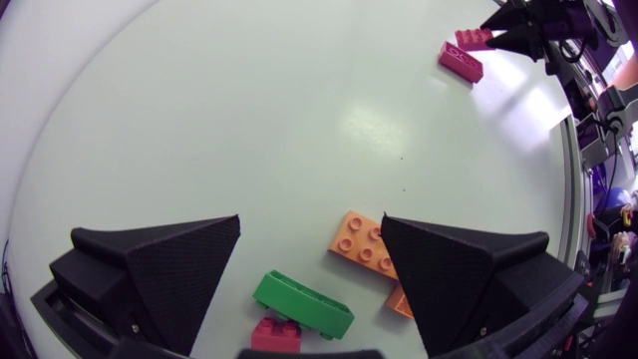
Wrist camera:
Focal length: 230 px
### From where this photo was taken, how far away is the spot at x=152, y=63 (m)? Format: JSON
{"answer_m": 0.240}

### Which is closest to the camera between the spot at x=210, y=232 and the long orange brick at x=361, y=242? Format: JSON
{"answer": "spot at x=210, y=232"}

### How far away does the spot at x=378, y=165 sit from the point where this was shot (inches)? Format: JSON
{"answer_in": 7.3}

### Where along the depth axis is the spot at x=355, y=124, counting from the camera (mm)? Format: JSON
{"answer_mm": 201}

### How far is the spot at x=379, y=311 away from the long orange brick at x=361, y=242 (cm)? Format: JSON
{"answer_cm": 6.3}

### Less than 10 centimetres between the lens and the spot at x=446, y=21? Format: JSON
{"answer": false}

